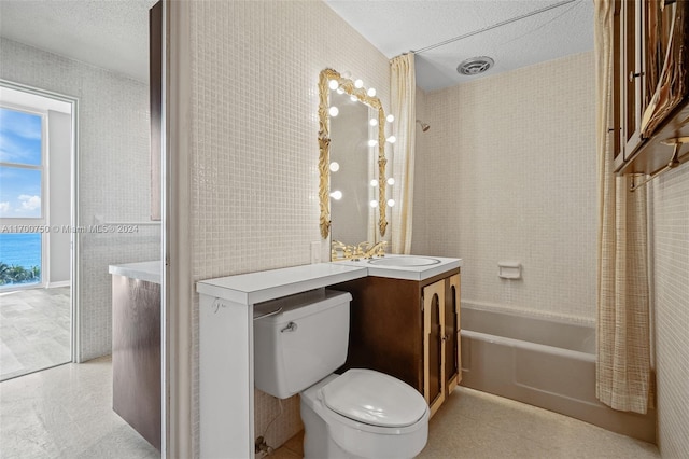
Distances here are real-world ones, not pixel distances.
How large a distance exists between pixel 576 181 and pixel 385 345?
1.96 meters

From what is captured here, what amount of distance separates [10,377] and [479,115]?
337 centimetres

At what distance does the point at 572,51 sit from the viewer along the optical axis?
2539 millimetres

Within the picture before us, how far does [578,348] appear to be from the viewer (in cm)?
242

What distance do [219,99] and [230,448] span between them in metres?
1.36

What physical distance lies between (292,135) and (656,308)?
205 centimetres

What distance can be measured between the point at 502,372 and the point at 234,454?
1.66m

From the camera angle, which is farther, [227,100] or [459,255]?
[459,255]

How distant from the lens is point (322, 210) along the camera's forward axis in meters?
2.02

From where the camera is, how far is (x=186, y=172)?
1361mm

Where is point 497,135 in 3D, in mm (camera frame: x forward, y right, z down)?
(2918, 1295, -795)

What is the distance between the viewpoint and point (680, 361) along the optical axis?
131 cm

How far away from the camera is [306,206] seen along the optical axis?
1921 millimetres

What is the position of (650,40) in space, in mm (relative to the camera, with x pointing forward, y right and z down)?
(915, 811, -500)

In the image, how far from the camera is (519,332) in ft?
8.75

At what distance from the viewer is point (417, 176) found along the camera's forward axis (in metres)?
3.15

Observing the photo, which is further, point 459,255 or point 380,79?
point 459,255

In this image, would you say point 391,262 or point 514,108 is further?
point 514,108

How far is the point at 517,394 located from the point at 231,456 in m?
1.71

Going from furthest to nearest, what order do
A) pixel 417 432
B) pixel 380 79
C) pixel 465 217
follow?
pixel 465 217
pixel 380 79
pixel 417 432

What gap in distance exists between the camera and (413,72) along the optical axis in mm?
2637

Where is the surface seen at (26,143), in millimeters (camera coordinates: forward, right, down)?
(1356, -1248, -336)

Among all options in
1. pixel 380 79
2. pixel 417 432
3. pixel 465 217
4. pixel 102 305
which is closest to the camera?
pixel 417 432
